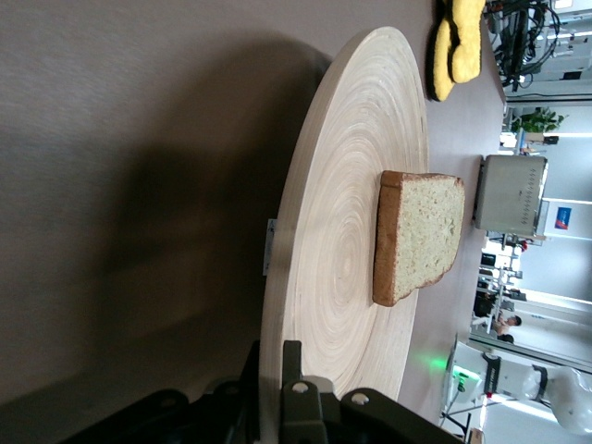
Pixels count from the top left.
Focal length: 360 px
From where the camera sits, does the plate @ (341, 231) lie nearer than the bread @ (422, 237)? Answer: Yes
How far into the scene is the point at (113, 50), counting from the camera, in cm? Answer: 12.1 cm
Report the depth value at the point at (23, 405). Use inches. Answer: 4.4 in
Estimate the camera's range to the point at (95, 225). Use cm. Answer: 12.4 cm
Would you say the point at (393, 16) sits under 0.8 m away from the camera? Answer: Yes
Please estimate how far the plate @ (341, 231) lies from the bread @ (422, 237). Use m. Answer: 0.112 m
